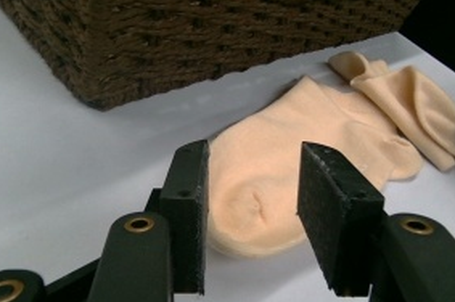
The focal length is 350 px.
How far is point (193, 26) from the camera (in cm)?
17.6
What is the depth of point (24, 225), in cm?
12.4
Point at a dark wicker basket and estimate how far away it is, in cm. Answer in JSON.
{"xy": [135, 34], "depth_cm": 15.3}
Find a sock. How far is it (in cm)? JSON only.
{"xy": [425, 113], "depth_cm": 23.9}
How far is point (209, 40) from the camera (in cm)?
19.1
